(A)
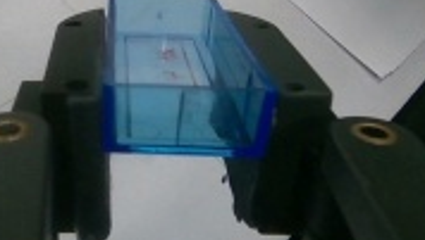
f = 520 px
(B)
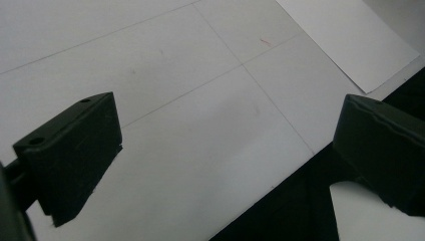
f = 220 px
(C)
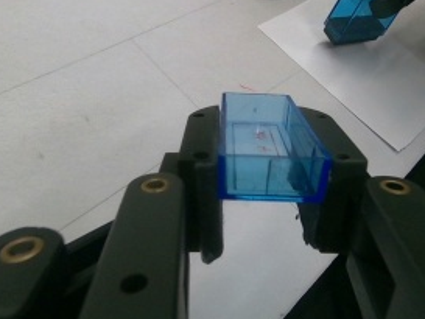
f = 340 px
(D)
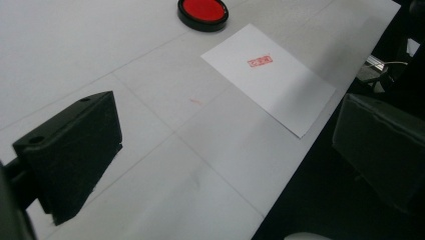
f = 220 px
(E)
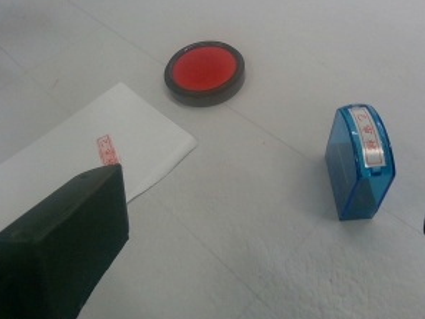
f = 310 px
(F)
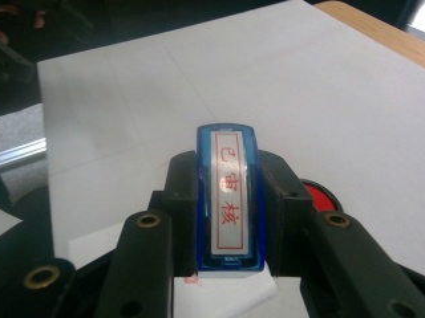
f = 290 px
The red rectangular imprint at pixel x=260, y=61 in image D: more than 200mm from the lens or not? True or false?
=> true
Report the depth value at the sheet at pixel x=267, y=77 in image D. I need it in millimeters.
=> Around 266mm.
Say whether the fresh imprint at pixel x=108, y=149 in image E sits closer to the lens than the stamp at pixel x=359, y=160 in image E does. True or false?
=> false
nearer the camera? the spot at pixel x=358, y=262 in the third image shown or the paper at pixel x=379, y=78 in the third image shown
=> The nearer one is the spot at pixel x=358, y=262 in the third image shown.
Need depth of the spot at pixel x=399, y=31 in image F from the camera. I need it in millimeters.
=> I'd say 500mm.
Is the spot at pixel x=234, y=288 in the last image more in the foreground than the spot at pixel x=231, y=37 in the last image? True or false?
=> true
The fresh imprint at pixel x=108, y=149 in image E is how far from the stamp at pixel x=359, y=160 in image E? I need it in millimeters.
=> ~187mm
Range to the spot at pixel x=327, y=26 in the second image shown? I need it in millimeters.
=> Close to 252mm.
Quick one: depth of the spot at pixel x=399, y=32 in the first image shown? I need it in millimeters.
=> Depth: 276mm.
